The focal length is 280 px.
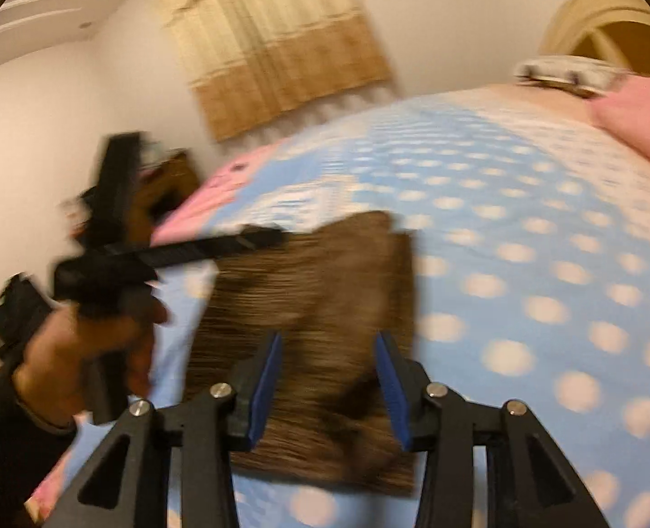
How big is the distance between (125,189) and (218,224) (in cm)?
47.8

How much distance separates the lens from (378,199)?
0.418 meters

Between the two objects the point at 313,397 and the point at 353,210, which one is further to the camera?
the point at 353,210

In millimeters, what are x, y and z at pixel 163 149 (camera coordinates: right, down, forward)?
(-1567, -1119, 2202)

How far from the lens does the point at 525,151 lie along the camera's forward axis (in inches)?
14.54

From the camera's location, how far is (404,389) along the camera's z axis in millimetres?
82

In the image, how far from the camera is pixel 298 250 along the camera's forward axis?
1.110ft

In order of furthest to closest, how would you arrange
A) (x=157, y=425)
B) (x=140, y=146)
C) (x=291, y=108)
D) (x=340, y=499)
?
1. (x=291, y=108)
2. (x=140, y=146)
3. (x=340, y=499)
4. (x=157, y=425)

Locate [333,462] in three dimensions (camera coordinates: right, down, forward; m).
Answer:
(0.006, 0.133, 0.151)

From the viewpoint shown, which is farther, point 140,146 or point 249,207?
point 249,207

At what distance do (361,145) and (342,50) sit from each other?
1516mm

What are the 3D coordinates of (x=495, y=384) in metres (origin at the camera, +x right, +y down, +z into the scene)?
(0.117, 0.082, 0.151)

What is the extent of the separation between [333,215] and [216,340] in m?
0.259

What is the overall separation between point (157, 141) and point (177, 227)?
6.922 ft

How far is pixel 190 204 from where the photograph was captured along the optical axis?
38.10 inches

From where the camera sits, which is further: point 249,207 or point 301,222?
point 249,207

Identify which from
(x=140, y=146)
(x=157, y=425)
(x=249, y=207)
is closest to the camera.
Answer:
(x=157, y=425)

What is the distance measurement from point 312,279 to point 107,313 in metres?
0.202

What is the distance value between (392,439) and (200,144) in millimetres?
2654

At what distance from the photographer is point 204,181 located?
2.424 meters

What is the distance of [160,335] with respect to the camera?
348 mm

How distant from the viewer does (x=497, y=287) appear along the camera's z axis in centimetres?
21.2

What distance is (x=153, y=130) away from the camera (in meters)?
2.103
